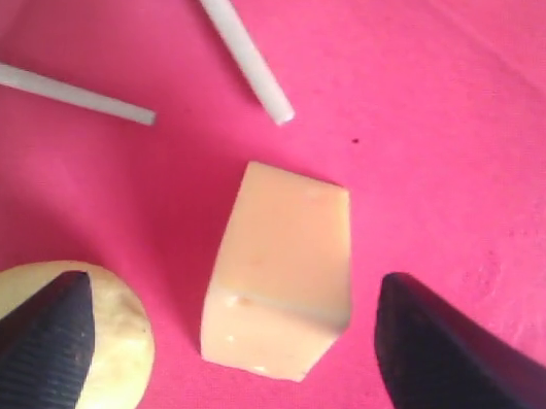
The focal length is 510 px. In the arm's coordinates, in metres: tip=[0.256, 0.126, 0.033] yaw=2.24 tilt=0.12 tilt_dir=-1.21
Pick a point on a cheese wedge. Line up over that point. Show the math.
Cheese wedge: pixel (281, 264)
Going straight down, the gripper lands at: (239, 307)
Error right in the picture ≈ 0.009 m
Error up in the picture ≈ 0.008 m
Picture right, in the arm's axes = (cos(yaw), sin(yaw)) = (cos(2.24), sin(2.24)) = (-0.620, 0.784)
Picture up, in the arm's axes = (-sin(yaw), cos(yaw)) = (-0.784, -0.620)
Move = error right × picture right + error up × picture up = 0.009 × (-0.620, 0.784) + 0.008 × (-0.784, -0.620) = (-0.012, 0.002) m
Target = tip + move = (0.256, 0.126) + (-0.012, 0.002) = (0.244, 0.128) m
Distance to move = √((-0.012)² + 0.002²) = 0.012 m
Lined up before moving (within 0.02 m)? 0.012 < 0.02, so yes
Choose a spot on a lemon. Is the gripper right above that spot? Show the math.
Lemon: pixel (121, 345)
Going straight down, the gripper lands at: (239, 307)
Error right in the picture ≈ -0.033 m
Error up in the picture ≈ -0.021 m
Picture right, in the arm's axes = (cos(yaw), sin(yaw)) = (cos(2.24), sin(2.24)) = (-0.620, 0.784)
Picture up, in the arm's axes = (-sin(yaw), cos(yaw)) = (-0.784, -0.620)
Move = error right × picture right + error up × picture up = -0.033 × (-0.620, 0.784) + (-0.021) × (-0.784, -0.620) = (0.037, -0.013) m
Target = tip + move = (0.256, 0.126) + (0.037, -0.013) = (0.293, 0.113) m
Distance to move = √(0.037² + (-0.013)²) = 0.039 m
Lined up (within 0.02 m)? 0.039 ≥ 0.02, so no
